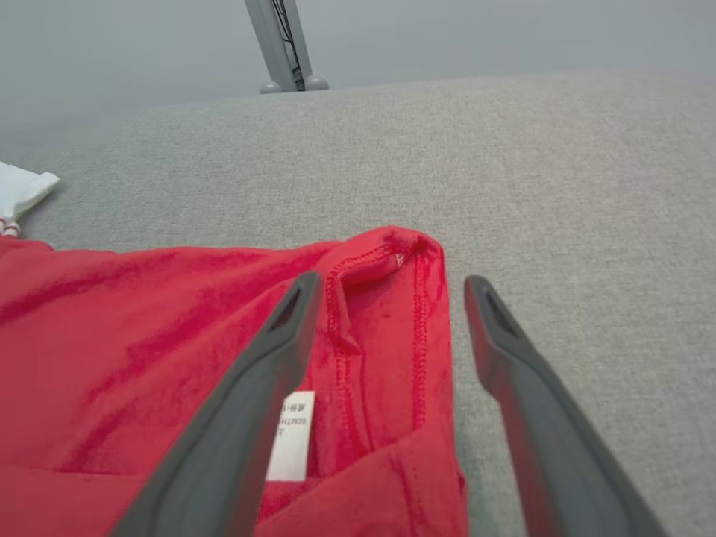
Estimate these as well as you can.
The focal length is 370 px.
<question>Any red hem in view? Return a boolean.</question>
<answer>True</answer>
